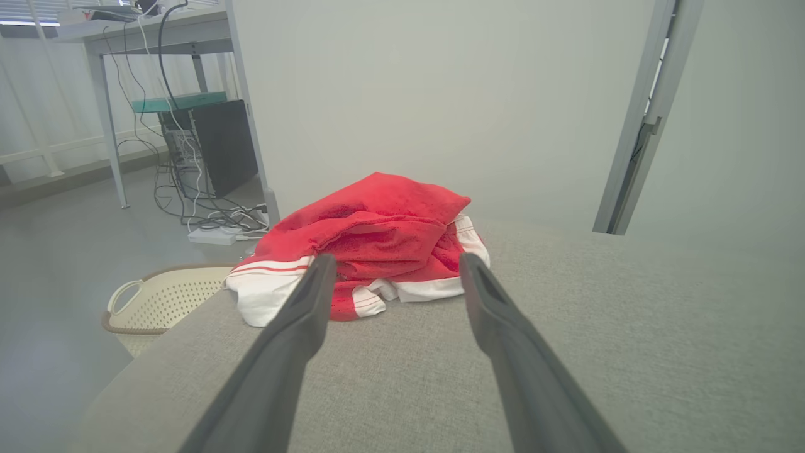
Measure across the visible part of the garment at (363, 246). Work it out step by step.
Actual span ≈ 26.3 cm
Edge pixels: (226, 280), (471, 221)
Apparent span = √((471 - 226)² + (280 - 221)²) = 252 px
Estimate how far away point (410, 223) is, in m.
0.268
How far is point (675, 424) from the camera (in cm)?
18.9
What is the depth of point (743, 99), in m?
0.531
